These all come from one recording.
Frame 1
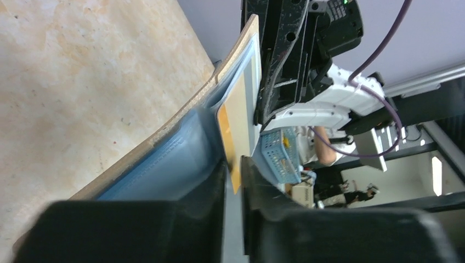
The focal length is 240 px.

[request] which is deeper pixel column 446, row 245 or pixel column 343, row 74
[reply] pixel column 343, row 74
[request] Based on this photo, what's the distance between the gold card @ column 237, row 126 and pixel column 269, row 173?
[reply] about 75.8 centimeters
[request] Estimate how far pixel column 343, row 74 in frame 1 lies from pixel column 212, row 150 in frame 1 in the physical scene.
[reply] about 35.9 centimeters
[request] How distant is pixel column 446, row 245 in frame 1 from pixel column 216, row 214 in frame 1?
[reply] about 5.6 centimeters
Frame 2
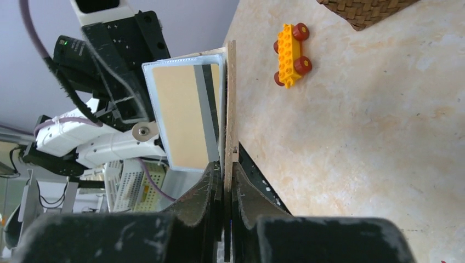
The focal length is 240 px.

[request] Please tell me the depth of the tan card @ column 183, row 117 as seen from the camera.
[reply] about 19.2 centimeters
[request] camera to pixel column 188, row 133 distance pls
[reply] about 19.6 centimeters
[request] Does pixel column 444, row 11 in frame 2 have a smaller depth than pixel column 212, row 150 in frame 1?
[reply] no
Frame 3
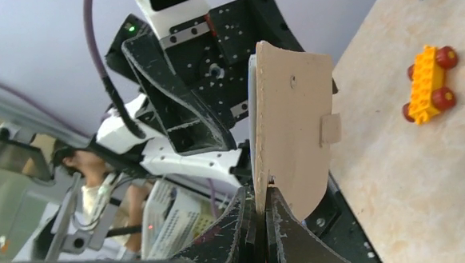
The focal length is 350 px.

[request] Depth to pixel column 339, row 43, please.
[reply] about 79.9 centimeters
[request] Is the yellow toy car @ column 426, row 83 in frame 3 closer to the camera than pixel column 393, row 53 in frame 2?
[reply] no
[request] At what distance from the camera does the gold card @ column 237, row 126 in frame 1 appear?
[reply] about 14.6 centimeters
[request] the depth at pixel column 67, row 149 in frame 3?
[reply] about 87.0 centimeters
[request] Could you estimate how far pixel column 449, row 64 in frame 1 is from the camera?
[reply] about 68.3 centimeters
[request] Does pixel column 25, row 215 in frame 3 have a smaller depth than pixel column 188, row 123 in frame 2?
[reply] no
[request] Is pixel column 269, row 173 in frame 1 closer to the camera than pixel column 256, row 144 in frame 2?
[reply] no
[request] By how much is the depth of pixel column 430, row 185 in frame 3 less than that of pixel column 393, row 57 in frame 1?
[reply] 31.4 centimeters
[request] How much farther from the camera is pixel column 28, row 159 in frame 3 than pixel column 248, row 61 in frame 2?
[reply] 26.4 centimeters
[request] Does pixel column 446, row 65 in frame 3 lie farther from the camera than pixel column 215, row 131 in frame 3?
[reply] yes
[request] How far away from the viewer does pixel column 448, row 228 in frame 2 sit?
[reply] about 20.0 centimeters
